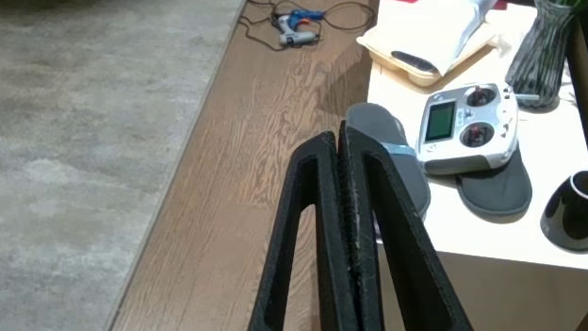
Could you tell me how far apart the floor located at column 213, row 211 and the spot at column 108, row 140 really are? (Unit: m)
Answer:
0.38
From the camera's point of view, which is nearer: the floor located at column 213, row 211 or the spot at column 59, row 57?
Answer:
floor located at column 213, row 211
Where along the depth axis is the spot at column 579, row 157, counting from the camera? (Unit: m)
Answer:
1.03
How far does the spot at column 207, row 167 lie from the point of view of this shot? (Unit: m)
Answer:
1.54
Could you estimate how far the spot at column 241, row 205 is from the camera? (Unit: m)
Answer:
1.46
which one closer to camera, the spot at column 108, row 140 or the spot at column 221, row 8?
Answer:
spot at column 108, row 140
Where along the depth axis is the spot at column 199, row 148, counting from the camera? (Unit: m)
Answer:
1.59
